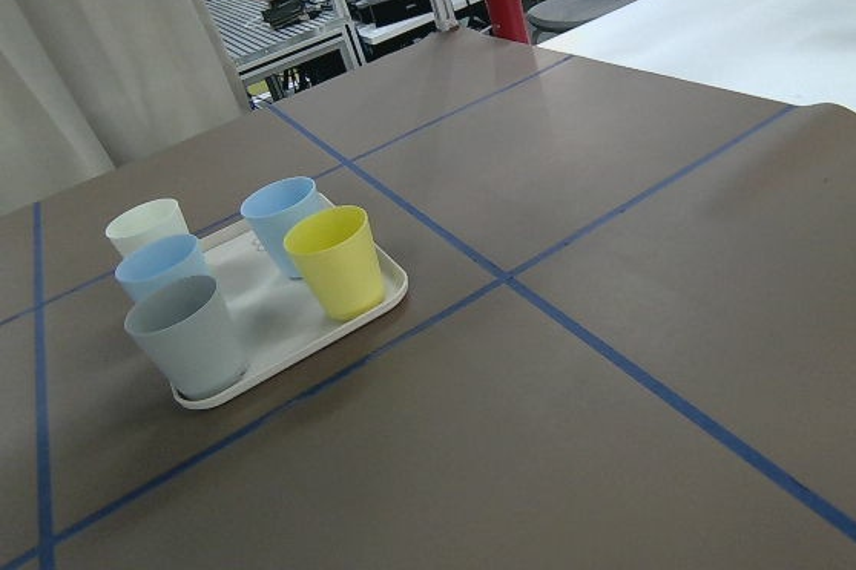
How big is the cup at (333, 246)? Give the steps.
Actual size ≈ 10.1 cm
Edges: (317, 213), (365, 310)
Size in the image = √((365 - 317)² + (310 - 213)²) = 108 px
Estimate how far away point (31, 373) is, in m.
0.70
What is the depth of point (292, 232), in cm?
63.7
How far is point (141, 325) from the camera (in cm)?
58.2
